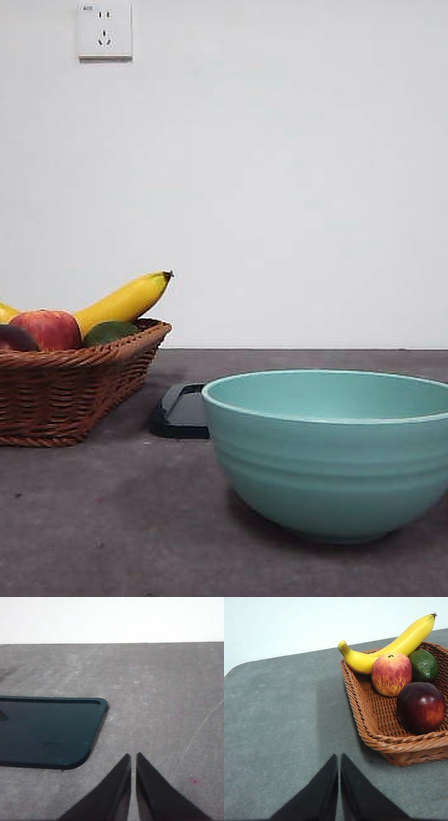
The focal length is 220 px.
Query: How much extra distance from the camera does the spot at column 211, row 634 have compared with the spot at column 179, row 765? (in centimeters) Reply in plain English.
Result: Relative to the spot at column 179, row 765, the spot at column 211, row 634 is further back by 37.0 centimeters.
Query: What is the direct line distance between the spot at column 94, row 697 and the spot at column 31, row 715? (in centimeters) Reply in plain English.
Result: The vector from the spot at column 94, row 697 to the spot at column 31, row 715 has a length of 11.2 centimeters.
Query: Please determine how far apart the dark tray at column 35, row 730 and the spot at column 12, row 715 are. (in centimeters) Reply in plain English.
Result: The Euclidean distance from the dark tray at column 35, row 730 to the spot at column 12, row 715 measures 7.2 centimeters.
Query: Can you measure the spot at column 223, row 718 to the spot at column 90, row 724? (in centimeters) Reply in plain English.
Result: The spot at column 223, row 718 and the spot at column 90, row 724 are 21.0 centimeters apart.
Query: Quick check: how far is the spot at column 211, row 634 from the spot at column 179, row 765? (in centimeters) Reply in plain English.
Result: distance from the spot at column 211, row 634 to the spot at column 179, row 765 is roughly 52.0 centimeters
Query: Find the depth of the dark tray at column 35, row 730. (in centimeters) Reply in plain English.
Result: In camera coordinates, the dark tray at column 35, row 730 has a depth of 35.3 centimeters.
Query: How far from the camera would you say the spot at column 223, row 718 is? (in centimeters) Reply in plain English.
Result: The spot at column 223, row 718 lies at roughly 33.7 centimeters from the camera.
